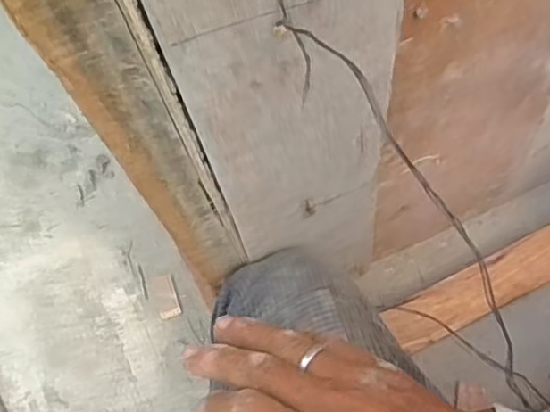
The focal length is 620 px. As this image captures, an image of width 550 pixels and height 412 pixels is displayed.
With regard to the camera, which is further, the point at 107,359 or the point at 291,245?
the point at 107,359

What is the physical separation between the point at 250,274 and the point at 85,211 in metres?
0.402

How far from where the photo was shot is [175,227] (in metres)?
0.476

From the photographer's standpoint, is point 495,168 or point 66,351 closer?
point 495,168

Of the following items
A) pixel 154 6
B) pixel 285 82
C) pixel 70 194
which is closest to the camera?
pixel 154 6

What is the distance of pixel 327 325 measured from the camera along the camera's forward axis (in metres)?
0.518

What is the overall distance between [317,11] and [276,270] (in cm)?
28.8

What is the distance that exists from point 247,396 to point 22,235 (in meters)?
0.700

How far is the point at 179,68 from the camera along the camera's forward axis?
1.054 ft

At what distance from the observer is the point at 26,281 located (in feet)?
2.825

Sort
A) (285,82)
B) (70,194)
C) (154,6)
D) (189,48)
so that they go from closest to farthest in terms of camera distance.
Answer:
(154,6) < (189,48) < (285,82) < (70,194)

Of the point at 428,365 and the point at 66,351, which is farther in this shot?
the point at 66,351

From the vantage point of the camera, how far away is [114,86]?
312mm

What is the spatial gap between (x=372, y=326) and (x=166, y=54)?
12.55 inches

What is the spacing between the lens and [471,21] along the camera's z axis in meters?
0.438

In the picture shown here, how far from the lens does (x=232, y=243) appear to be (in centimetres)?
55.9

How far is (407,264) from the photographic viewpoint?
806 mm

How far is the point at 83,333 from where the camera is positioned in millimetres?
828

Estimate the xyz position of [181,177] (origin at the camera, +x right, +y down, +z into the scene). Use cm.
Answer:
(-6.2, -1.9, 41.9)

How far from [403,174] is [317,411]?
0.373 m

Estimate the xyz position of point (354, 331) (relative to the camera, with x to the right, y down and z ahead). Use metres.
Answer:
(0.068, 0.106, 0.521)

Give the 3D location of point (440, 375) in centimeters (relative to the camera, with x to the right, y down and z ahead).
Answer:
(19.8, 20.3, 73.0)

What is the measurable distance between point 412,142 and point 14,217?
61.4 cm
